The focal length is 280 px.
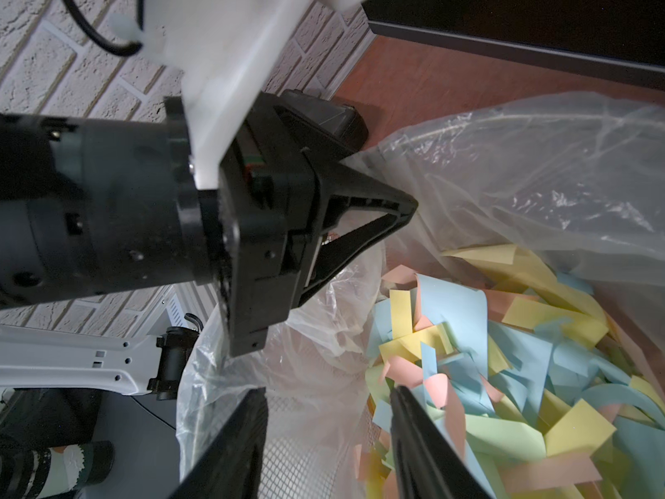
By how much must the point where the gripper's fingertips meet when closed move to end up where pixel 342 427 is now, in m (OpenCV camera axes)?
(0.008, 0.073, 0.113)

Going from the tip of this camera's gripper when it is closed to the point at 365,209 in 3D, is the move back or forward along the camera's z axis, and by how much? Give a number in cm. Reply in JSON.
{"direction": "forward", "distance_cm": 1.9}

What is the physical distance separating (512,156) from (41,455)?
78.7 cm

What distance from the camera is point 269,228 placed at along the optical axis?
75mm

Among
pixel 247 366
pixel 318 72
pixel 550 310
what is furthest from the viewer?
pixel 318 72

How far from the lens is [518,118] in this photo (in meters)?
0.10

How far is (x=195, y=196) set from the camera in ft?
0.30

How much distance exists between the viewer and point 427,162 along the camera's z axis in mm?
131

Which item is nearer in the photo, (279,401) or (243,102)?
(243,102)

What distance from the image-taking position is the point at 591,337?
0.17m

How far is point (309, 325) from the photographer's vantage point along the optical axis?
159 millimetres

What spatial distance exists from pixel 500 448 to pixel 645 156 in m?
0.16

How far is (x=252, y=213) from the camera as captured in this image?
73mm

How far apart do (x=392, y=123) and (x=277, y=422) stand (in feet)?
1.45

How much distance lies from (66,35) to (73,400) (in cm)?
66.2

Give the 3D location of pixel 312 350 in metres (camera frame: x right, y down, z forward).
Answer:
(-0.014, 0.064, 0.193)

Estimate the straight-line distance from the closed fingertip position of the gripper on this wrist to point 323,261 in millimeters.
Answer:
57

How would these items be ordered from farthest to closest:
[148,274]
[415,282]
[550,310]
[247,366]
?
[415,282] → [550,310] → [247,366] → [148,274]

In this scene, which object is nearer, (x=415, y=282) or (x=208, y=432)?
(x=208, y=432)

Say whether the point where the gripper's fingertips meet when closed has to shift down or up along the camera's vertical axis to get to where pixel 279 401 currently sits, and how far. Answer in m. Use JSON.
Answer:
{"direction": "down", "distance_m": 0.036}

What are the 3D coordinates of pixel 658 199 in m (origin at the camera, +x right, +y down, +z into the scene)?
(0.100, -0.014, 0.087)

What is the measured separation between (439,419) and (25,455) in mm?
697

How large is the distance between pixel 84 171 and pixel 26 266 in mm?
31

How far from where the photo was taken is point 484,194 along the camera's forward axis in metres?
0.14

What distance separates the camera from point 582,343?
175 millimetres

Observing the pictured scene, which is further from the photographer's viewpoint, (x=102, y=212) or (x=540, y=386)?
(x=540, y=386)

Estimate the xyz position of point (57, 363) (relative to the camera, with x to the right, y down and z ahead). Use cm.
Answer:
(-30.8, 11.9, 31.1)
